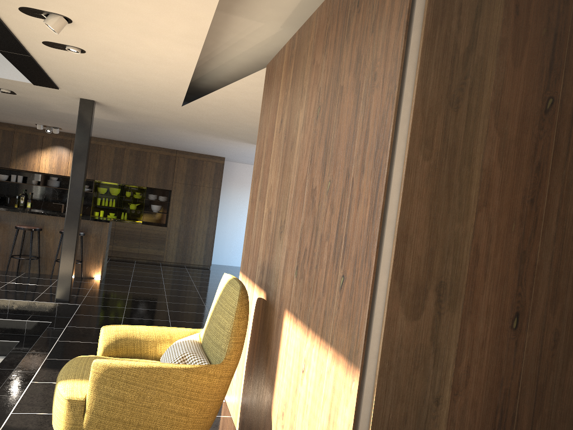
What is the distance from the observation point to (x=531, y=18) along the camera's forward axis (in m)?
1.82

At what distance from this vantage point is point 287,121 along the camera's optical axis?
3.10m

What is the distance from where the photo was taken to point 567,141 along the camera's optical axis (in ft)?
6.20

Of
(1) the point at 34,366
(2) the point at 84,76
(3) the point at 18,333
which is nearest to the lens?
(1) the point at 34,366

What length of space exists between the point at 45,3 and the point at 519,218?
10.4 feet

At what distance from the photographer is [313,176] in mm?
2474

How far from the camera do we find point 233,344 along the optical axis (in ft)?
8.98

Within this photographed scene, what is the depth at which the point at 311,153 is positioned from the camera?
2.55 meters

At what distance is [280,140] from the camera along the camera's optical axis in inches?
127

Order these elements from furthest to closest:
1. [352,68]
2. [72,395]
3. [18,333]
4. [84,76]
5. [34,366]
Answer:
[18,333] > [84,76] > [34,366] > [72,395] > [352,68]

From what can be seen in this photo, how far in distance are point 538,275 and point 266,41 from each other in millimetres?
3265

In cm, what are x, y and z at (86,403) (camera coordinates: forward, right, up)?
(251, -101, -92)

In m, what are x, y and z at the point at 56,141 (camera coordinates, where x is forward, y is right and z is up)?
(10.95, -5.08, 1.76)

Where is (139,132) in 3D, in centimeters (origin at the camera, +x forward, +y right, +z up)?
(930, -275, 167)

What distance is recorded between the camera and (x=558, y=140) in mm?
1880

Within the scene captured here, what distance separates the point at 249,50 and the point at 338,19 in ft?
7.96

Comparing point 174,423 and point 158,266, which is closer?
point 174,423

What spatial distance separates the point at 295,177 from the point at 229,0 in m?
1.66

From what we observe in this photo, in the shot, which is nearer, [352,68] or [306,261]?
[352,68]

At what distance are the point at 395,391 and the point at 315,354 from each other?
1.55 feet

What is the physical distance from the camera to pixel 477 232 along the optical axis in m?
1.81

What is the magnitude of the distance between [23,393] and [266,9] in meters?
3.31

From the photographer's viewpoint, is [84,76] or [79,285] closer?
[84,76]
